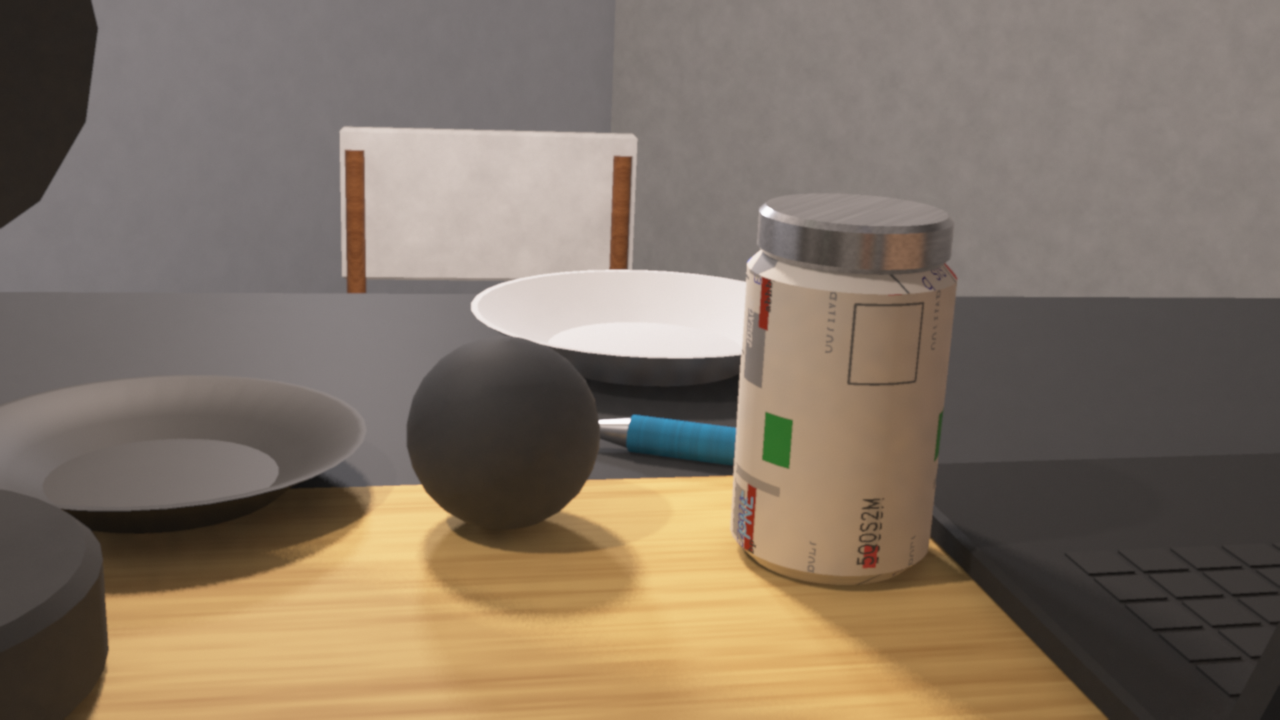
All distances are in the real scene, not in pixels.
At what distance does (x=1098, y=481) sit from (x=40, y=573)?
36.6 centimetres

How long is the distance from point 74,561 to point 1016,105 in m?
3.438

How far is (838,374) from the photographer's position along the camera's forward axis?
1.429 feet

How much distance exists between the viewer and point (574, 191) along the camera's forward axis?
2.046 metres

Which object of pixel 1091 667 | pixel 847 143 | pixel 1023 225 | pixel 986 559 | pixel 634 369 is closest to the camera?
pixel 1091 667

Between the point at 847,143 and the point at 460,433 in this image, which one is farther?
the point at 847,143

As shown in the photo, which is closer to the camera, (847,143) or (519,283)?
(519,283)

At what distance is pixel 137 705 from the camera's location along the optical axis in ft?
1.219

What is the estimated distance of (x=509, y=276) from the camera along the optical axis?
2068mm

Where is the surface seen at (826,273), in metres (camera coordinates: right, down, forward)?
(0.057, -0.026, 0.433)

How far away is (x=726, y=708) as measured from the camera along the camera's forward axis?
1.256ft

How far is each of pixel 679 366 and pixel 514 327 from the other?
0.356 ft

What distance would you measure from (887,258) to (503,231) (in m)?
1.650

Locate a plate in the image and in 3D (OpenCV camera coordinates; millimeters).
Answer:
(626, 323), at (-7, -20, 757)

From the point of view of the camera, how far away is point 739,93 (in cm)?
404.0

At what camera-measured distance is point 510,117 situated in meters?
3.968

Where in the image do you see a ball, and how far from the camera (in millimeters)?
(503, 432), 457 millimeters

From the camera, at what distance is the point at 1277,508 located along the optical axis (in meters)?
0.511

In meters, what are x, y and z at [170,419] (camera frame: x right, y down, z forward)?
(-0.186, 0.024, 0.562)
